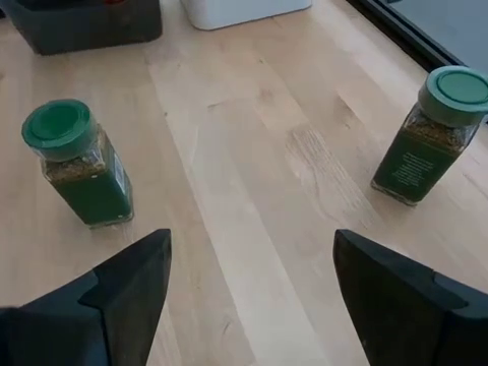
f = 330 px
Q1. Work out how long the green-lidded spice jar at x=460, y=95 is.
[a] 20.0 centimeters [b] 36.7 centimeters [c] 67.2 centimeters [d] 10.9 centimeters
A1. d

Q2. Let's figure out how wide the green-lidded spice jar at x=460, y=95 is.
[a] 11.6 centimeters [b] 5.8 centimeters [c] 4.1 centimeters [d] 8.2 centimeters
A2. c

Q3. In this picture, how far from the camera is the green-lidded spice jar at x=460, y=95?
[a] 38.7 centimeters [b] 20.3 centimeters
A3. b

